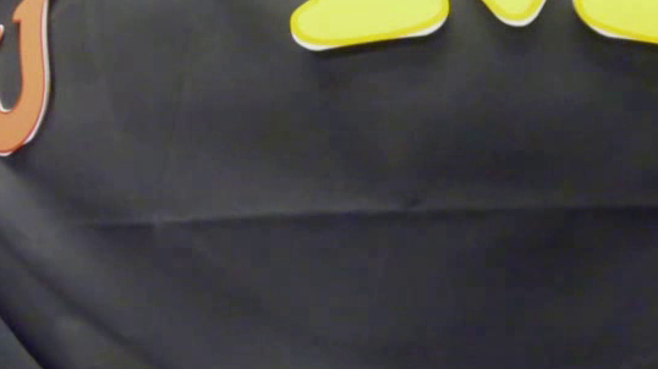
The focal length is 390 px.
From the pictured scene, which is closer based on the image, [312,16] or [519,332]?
[312,16]

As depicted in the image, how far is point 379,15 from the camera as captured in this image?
0.910 feet

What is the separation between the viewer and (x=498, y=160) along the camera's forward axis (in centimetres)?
30.3

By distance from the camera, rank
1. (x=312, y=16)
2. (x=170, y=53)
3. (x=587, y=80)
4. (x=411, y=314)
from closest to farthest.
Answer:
(x=587, y=80)
(x=312, y=16)
(x=170, y=53)
(x=411, y=314)

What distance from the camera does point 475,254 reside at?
34.8 centimetres

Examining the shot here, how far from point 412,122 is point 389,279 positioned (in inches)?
7.37

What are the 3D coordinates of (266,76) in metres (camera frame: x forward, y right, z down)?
(0.333, -0.059, -0.111)

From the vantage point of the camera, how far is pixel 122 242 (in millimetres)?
488

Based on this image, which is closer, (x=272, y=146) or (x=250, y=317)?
(x=272, y=146)

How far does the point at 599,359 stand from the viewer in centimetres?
35.6

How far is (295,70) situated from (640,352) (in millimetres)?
535

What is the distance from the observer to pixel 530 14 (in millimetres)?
238

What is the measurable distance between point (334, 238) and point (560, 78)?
0.265 metres

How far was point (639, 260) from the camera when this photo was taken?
0.955ft

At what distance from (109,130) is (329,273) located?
330 mm

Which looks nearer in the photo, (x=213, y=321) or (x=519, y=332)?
(x=519, y=332)

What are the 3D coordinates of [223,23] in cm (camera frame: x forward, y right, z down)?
(32.3, -10.4, -17.4)

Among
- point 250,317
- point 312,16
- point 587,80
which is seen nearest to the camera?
point 587,80

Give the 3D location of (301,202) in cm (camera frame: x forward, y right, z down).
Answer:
(37.7, -2.6, 1.9)

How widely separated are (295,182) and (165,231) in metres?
0.198

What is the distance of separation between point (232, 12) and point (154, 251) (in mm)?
339

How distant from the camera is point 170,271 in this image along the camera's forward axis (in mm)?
486

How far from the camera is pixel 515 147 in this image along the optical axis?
293mm
